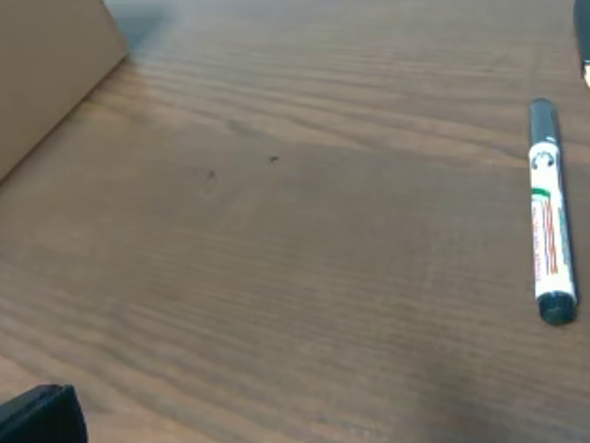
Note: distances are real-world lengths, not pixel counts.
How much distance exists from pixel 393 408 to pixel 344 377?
0.98 inches

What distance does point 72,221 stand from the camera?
14.69 inches

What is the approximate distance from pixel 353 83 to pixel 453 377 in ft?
0.727

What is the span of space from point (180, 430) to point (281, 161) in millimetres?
163

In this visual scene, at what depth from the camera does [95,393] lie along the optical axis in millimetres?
284

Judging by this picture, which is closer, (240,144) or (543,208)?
(543,208)

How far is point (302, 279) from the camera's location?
296 mm

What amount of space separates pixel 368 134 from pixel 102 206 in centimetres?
16.3

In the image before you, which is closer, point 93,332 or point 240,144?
point 93,332

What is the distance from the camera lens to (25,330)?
32.2cm

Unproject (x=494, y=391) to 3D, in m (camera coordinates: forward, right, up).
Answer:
(0.232, 0.078, -0.066)

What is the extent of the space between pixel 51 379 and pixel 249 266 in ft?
0.338

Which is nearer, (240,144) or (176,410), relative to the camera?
(176,410)

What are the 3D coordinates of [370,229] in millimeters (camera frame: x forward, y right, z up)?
(307, 39, -4)

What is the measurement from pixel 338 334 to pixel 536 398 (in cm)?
8.7

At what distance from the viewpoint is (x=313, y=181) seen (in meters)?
0.343

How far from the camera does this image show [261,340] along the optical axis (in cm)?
28.0

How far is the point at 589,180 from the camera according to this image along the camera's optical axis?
29.1cm

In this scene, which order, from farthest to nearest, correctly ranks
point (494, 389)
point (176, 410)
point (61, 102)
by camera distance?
1. point (61, 102)
2. point (176, 410)
3. point (494, 389)

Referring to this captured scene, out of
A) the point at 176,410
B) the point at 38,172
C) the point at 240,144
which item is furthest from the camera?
the point at 38,172

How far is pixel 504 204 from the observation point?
0.295m

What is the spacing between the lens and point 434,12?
43.7cm

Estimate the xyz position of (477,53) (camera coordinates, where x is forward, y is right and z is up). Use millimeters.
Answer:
(388, 121, 110)
